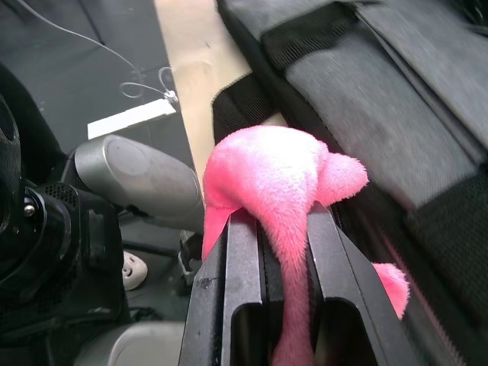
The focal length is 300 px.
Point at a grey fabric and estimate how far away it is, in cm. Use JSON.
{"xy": [371, 110], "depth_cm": 14.3}
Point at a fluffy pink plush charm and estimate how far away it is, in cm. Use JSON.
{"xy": [270, 171], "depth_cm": 7.6}
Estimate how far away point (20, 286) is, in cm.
21.3
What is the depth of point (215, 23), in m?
0.265
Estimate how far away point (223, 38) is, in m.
0.254
